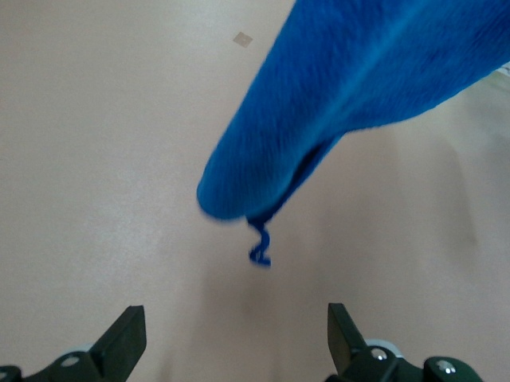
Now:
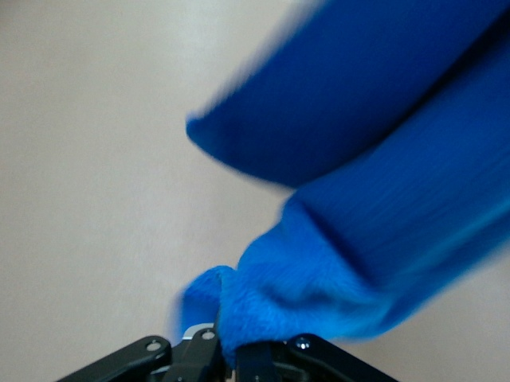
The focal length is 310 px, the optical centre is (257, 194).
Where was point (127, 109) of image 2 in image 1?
[102, 34]
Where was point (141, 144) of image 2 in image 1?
[109, 71]
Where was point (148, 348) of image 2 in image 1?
on the gripper
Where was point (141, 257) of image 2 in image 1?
[82, 181]
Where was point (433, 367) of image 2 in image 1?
hidden
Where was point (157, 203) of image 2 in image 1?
[113, 131]
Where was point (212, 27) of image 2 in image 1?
out of view
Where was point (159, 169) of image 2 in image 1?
[123, 99]
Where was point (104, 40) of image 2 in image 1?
out of view
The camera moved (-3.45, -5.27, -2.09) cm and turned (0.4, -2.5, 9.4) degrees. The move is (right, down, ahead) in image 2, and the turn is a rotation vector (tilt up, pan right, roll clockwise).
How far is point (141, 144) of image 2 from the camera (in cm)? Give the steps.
Match in image 1: (109, 71)
Lens distortion: small
Without the rotation = (109, 71) rotated by (-0.4, 2.5, -9.4) degrees = (108, 100)
Disparity in y = 100 - 144 = -44 px
Pixels from centre = 100 - 194 = -94 px
Depth = (focal length * move down - pixels from centre * move ahead) / disparity = (310 * (-5.27) - (-94) * (-2.09)) / (-44) = (-1633.7 - 196.46) / (-44) = -1830.16 / (-44) = 41.6 cm
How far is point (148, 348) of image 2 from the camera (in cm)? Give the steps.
Match in image 1: it moves with the camera, so can't triangulate
Depth: about 10.8 cm
